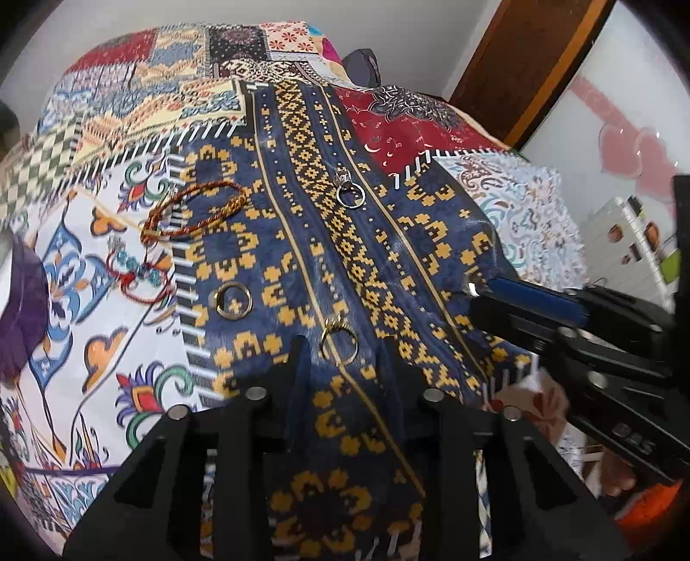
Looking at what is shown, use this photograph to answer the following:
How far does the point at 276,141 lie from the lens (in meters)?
0.181

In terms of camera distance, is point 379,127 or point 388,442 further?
point 379,127

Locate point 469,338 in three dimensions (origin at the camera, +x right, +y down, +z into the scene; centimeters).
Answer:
(7.1, 3.4, 13.8)

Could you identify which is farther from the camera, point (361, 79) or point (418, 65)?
point (418, 65)

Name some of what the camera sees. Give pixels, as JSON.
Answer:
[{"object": "braided red-and-gold cord bracelet", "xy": [193, 212]}]

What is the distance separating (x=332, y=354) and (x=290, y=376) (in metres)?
0.035

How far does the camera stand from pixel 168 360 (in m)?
0.096

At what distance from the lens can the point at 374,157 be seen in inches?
7.87

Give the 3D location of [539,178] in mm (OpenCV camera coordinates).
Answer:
(152, -79, 157)

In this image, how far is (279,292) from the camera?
0.128m

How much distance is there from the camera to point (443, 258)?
0.476 feet

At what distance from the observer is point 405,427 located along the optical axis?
0.063 meters

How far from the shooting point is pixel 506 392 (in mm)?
123

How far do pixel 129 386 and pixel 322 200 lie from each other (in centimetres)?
15.6

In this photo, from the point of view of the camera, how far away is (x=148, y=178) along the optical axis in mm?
137

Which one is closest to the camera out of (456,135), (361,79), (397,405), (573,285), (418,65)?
(397,405)

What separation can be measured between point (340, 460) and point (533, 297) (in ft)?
0.370

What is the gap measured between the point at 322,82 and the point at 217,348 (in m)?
0.501
